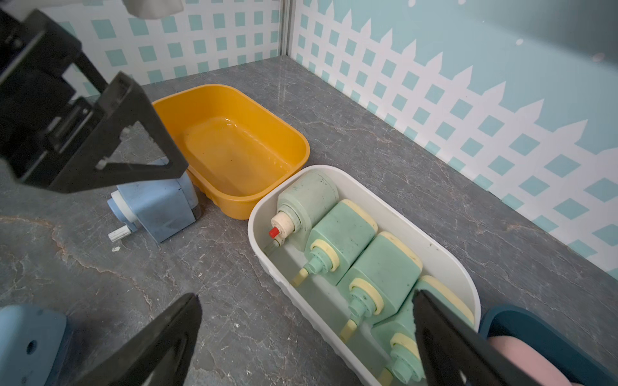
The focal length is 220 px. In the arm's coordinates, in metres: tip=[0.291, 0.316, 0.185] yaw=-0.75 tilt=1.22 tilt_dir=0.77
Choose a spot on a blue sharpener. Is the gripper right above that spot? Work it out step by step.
Blue sharpener: pixel (157, 206)
Going straight down, the gripper lands at: (278, 362)
Gap right in the picture ≈ -0.146 m
Gap up in the picture ≈ 0.114 m
Picture right, in the arm's axes = (cos(yaw), sin(yaw)) = (cos(-0.75), sin(-0.75)) = (0.732, -0.682)
Picture up, in the arm's axes = (-sin(yaw), cos(yaw)) = (0.682, 0.732)
Move = gap right × picture right + gap up × picture up = -0.146 × (0.732, -0.682) + 0.114 × (0.682, 0.732) = (-0.029, 0.183) m
New position = tip + move = (0.291, 0.316) + (-0.029, 0.183) = (0.262, 0.499) m
Length of the move = √((-0.029)² + 0.183²) = 0.185 m
Lined up (within 0.02 m)? 0.185 ≥ 0.02, so no
